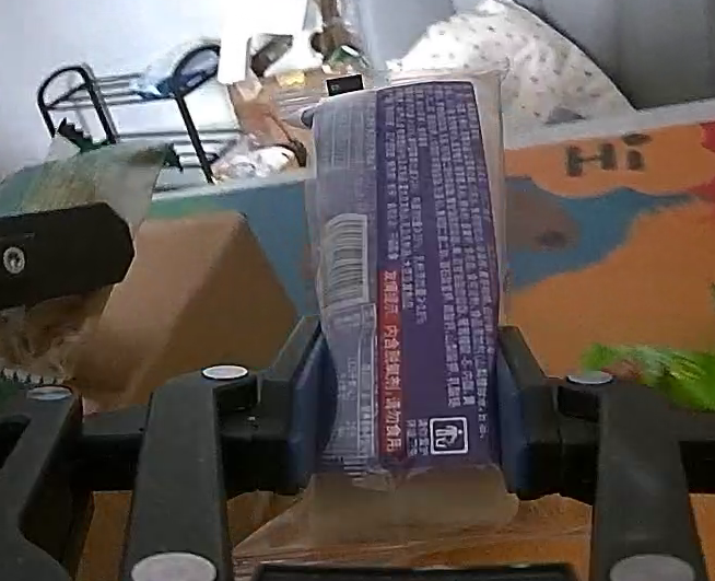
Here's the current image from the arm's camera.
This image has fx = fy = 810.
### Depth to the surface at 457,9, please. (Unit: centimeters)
106 centimeters

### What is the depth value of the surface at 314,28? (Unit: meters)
1.88 meters

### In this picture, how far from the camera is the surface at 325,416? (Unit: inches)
5 inches

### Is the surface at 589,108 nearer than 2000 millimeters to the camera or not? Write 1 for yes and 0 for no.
1

